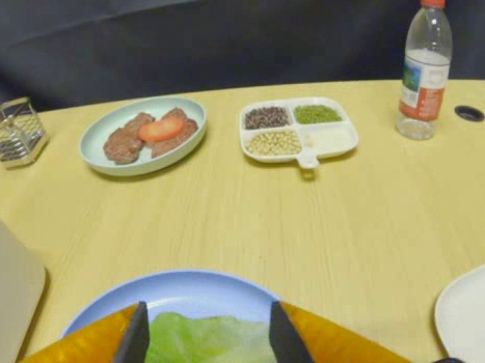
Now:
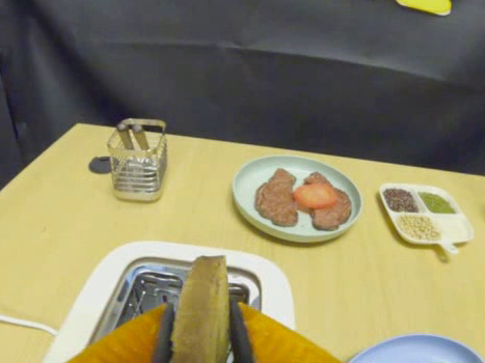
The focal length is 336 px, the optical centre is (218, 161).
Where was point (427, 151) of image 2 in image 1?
[342, 70]
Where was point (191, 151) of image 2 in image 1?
[78, 117]
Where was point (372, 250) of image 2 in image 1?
[211, 175]
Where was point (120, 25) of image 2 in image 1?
[13, 27]
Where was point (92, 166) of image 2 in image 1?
[2, 147]
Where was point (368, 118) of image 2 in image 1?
[256, 48]
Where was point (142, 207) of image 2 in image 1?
[20, 171]
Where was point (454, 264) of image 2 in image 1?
[322, 181]
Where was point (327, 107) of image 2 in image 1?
[209, 47]
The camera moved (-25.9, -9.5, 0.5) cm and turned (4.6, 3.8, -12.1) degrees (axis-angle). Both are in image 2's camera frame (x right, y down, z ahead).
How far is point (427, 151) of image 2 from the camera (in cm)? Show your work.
Match in image 1: (342, 70)
Lens distortion: too large to triangulate
Estimated depth: about 73.9 cm
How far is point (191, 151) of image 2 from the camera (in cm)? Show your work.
Match in image 1: (78, 117)
Lens distortion: too large to triangulate
Estimated depth: about 65.6 cm
